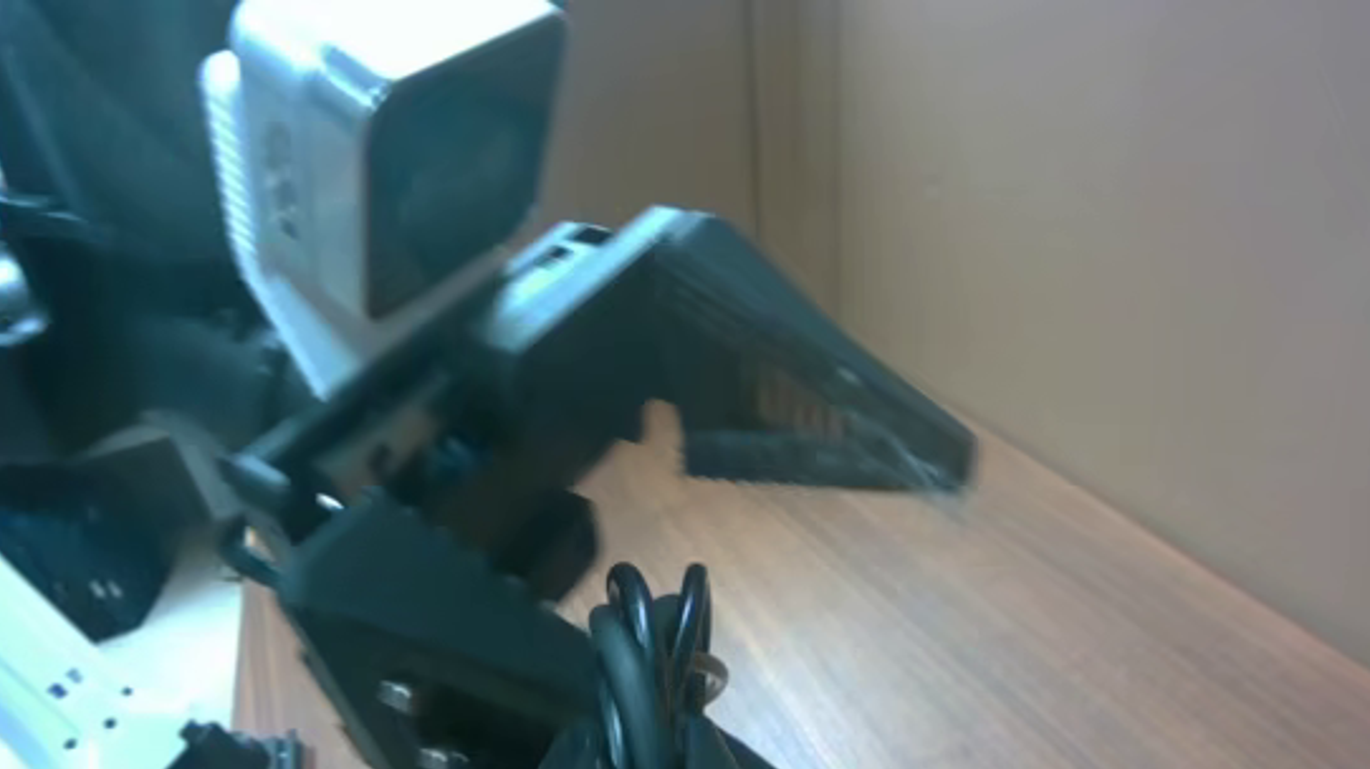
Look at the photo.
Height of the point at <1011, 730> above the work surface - 0mm
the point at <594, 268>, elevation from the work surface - 444mm
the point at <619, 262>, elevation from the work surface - 444mm
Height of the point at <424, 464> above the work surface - 420mm
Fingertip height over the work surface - 422mm
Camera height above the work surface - 502mm
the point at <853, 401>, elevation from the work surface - 418mm
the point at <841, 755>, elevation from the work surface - 0mm
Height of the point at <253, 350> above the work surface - 437mm
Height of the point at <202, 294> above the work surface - 446mm
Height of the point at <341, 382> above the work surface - 439mm
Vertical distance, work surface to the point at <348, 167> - 481mm
